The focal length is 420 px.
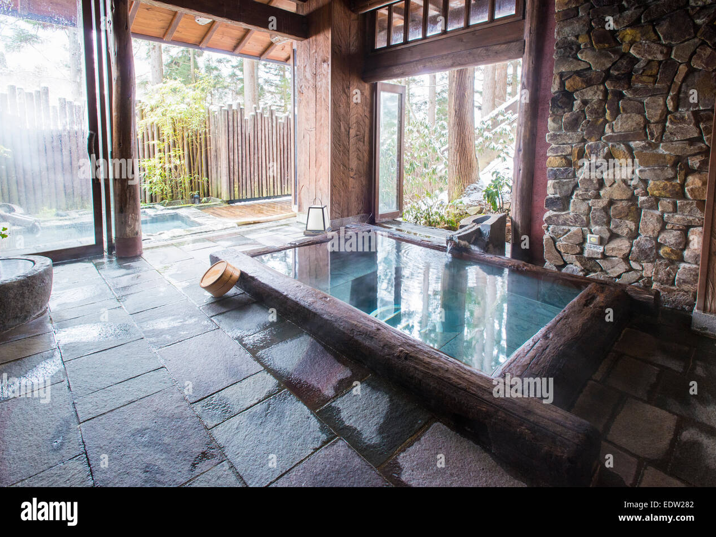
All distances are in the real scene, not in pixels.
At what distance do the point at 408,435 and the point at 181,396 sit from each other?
3.87ft

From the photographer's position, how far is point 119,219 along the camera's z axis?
4.64 m

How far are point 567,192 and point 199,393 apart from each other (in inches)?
140

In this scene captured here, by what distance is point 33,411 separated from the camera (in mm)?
2052

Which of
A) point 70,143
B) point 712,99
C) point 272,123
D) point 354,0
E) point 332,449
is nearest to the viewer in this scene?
point 332,449

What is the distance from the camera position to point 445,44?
5.15 m

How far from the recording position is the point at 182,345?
2.73 metres

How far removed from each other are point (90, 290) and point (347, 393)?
2745mm

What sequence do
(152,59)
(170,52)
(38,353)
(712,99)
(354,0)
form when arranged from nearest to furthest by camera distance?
(38,353) < (712,99) < (354,0) < (152,59) < (170,52)

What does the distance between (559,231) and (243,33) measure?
598 centimetres

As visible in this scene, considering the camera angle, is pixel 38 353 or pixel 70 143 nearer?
pixel 38 353

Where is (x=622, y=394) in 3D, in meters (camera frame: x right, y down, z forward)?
(1.40, 0.67, 2.23)

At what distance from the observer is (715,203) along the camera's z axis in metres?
2.69

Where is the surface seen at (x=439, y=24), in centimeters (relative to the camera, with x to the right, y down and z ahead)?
(101, -302, 524)

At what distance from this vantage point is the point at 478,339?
3.02 m

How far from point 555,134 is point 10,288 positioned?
4.54 meters

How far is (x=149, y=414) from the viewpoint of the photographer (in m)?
2.03

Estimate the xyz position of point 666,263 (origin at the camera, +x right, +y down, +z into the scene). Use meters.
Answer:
(2.51, -0.04, 3.43)

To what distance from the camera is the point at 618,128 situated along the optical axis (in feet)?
11.6

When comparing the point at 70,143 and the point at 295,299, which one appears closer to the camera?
the point at 295,299

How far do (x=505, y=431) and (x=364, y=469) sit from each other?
59 centimetres

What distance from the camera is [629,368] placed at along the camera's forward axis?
2.48 meters

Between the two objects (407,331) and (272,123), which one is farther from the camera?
(272,123)
